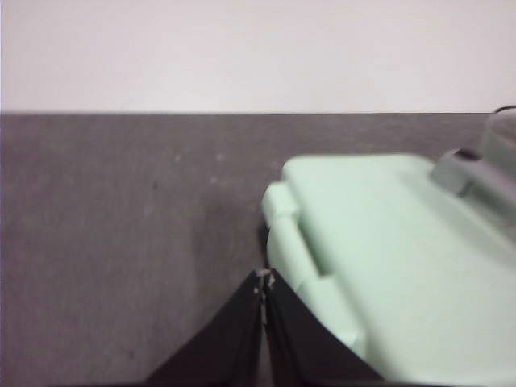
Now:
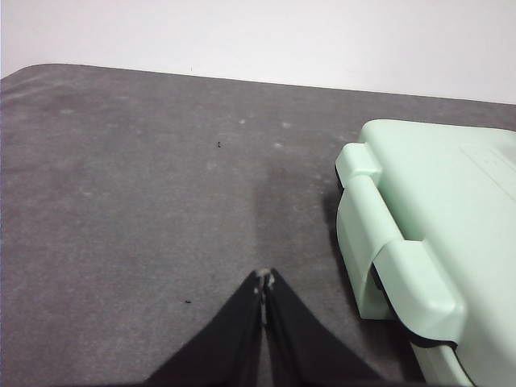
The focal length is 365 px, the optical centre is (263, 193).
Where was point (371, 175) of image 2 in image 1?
[291, 214]
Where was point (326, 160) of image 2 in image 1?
[260, 191]
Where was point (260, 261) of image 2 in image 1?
[201, 301]
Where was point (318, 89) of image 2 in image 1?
[249, 116]
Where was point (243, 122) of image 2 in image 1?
[178, 158]
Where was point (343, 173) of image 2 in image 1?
[268, 213]
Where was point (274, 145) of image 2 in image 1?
[210, 180]
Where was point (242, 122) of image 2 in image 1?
[177, 158]
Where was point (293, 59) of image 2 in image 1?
[223, 89]
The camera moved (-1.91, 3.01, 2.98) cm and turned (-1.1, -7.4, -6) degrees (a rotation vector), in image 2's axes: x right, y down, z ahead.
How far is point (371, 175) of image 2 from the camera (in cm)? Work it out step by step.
Same point in image 1: (291, 214)
Lens distortion: small
Corrected for the turn = (291, 214) rotated by (1.1, 7.4, 6) degrees = (337, 213)
Parallax in y = 213 - 175 = 38 px
Pixels from centre = 213 - 193 = 20 px
Depth = (focal length * move down - pixels from centre * move ahead) / parallax = (365 * 3.01 - 20 * 2.98) / 38 = (1098.65 - 59.6) / 38 = 1039.05 / 38 = 27.3 cm
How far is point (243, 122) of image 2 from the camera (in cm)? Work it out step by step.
Same point in image 1: (178, 158)
Lens distortion: small
Corrected for the turn = (178, 158) rotated by (1.1, 7.4, 6) degrees = (231, 146)
Parallax in y = 146 - 122 = 24 px
Pixels from centre = 146 - 193 = -47 px
Depth = (focal length * move down - pixels from centre * move ahead) / parallax = (365 * 3.01 - (-47) * 2.98) / 24 = (1098.65 - (-140.06)) / 24 = 1238.71 / 24 = 51.6 cm
